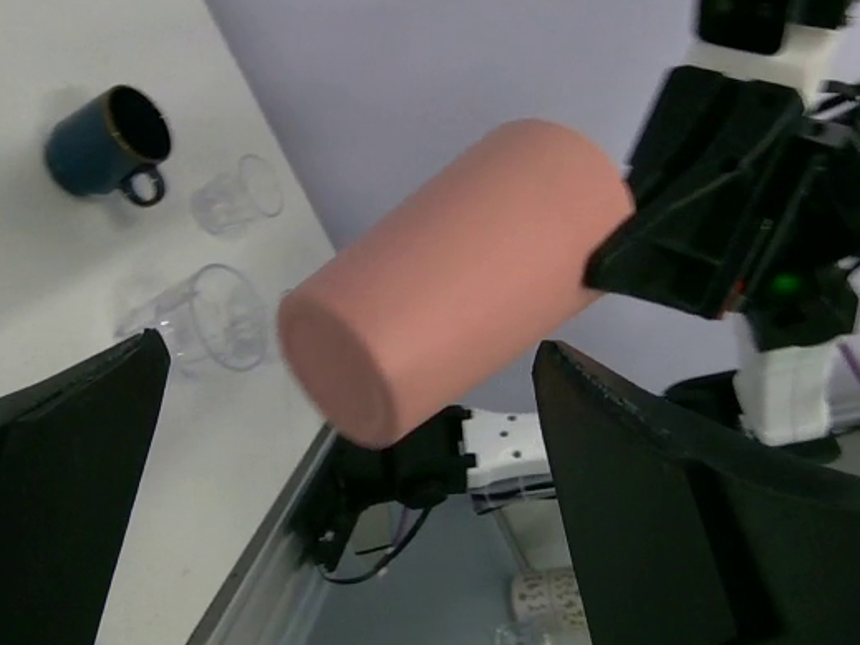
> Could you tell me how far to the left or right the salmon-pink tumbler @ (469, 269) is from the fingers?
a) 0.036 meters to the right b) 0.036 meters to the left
a)
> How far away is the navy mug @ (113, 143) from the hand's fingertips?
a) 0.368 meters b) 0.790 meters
a)
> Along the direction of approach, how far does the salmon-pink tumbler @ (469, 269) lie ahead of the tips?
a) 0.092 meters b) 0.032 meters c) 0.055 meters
c)
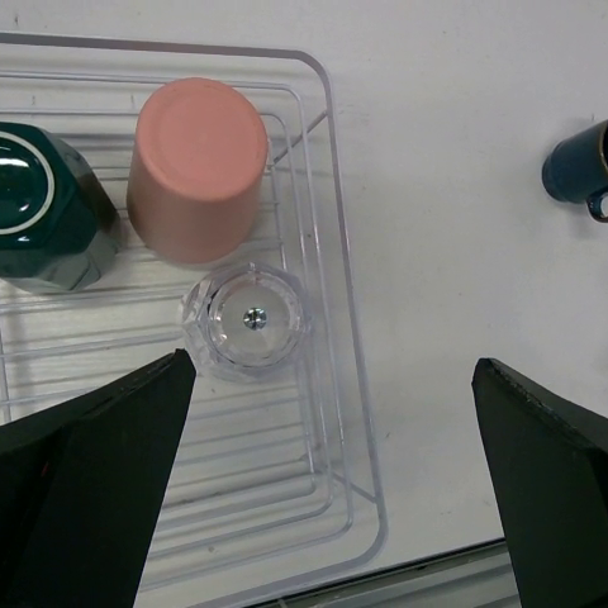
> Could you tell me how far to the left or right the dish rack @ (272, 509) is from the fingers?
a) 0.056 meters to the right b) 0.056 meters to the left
b)
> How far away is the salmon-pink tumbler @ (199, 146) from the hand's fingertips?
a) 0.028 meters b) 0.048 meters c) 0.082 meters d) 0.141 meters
d)
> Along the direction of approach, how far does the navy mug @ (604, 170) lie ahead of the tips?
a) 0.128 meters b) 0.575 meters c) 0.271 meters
c)
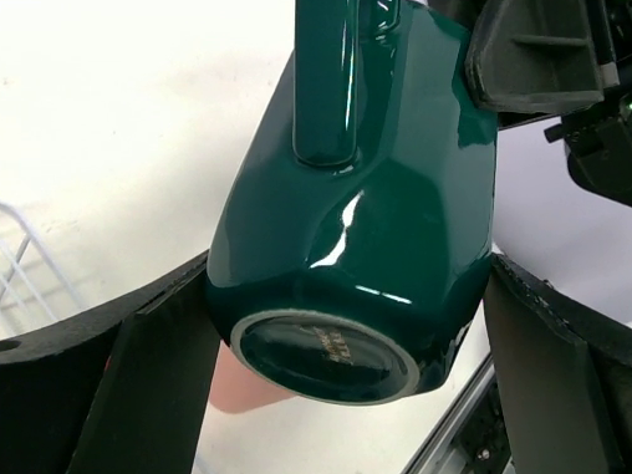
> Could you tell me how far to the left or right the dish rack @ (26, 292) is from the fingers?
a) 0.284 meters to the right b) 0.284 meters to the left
b)
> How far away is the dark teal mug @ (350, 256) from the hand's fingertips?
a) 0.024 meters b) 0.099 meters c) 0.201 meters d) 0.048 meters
d)
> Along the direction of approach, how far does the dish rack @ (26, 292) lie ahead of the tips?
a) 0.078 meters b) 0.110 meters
b)
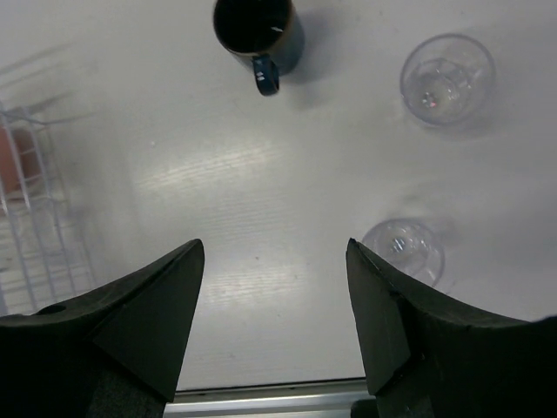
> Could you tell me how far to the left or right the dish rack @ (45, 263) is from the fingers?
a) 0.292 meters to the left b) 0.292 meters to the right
a)
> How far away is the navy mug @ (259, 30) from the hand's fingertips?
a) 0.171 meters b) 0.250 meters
b)
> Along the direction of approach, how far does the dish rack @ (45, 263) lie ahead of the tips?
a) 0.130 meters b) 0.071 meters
a)
